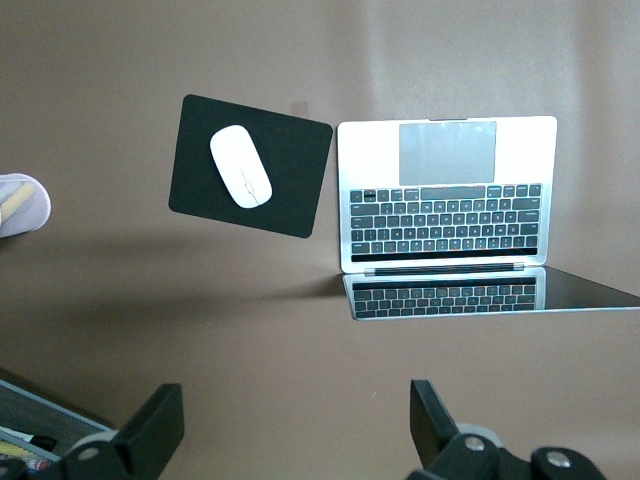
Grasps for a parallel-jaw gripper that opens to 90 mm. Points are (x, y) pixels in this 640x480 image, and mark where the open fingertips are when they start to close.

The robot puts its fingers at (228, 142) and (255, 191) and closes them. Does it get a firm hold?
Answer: No

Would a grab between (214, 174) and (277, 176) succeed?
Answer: Yes

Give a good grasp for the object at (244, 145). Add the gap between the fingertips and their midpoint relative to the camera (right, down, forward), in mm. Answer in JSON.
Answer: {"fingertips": [[216, 177], [267, 156]], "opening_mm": 76, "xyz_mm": [-111, -106, 533]}

